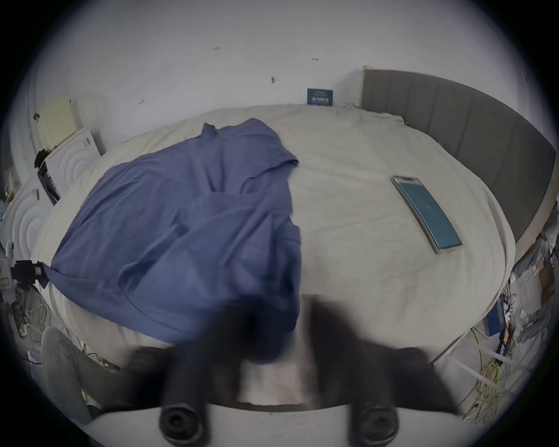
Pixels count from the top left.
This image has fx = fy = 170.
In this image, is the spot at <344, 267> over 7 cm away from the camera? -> Yes.
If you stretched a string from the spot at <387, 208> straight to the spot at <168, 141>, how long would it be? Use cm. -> Approximately 65.3 cm.
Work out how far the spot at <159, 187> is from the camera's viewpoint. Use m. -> Approximately 0.262 m.
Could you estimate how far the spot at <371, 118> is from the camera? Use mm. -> Approximately 522 mm.
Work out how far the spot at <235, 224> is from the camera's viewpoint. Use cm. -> Approximately 17.5 cm.
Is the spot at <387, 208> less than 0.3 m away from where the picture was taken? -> Yes.
